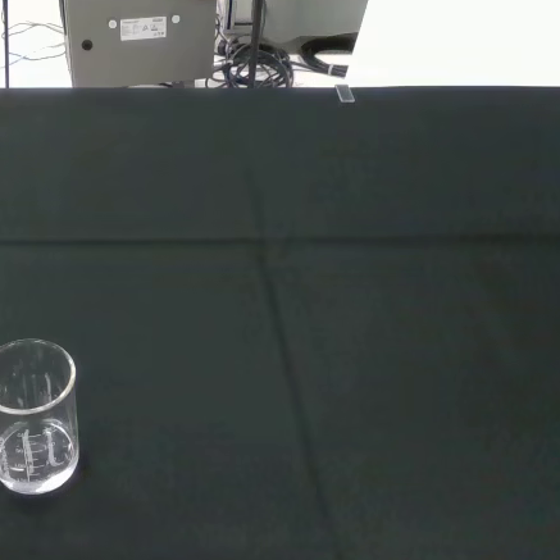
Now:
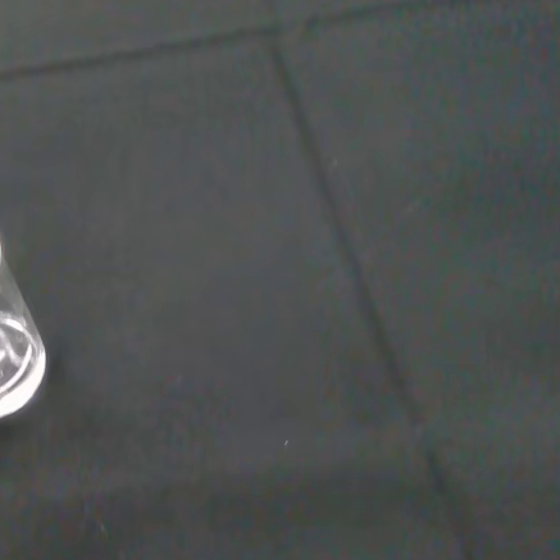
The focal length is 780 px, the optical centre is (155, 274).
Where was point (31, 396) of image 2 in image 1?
[66, 481]
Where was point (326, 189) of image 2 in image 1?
[289, 362]
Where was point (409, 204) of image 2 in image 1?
[346, 382]
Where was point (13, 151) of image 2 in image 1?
[64, 301]
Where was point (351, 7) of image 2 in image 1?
[319, 234]
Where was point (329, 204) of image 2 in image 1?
[291, 373]
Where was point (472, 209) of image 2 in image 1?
[389, 392]
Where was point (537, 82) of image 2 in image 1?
[443, 310]
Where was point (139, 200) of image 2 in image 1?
[155, 350]
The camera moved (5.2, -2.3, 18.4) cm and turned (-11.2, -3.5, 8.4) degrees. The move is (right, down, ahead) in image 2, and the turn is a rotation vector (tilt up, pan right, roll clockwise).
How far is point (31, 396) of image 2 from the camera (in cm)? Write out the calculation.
Same point in image 1: (66, 481)
Lens distortion: small
Without the rotation = (66, 481) rotated by (11.2, 3.5, -8.4) degrees = (135, 331)
Shift in x = 135 - 31 = 104 px
Pixels from centre = 135 - 155 = -20 px
Depth = (focal length * move right - pixels from centre * move ahead) / shift = (780 * 5.2 - (-20) * 18.4) / 104 = (4056 - (-368)) / 104 = 4424 / 104 = 42.5 cm
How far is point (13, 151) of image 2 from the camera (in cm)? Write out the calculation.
Same point in image 1: (64, 301)
Lens distortion: small
Without the rotation = (64, 301) rotated by (11.2, 3.5, -8.4) degrees = (105, 158)
Shift in x = 105 - 13 = 92 px
Pixels from centre = 105 - 155 = -50 px
Depth = (focal length * move right - pixels from centre * move ahead) / shift = (780 * 5.2 - (-50) * 18.4) / 92 = (4056 - (-920)) / 92 = 4976 / 92 = 54.1 cm
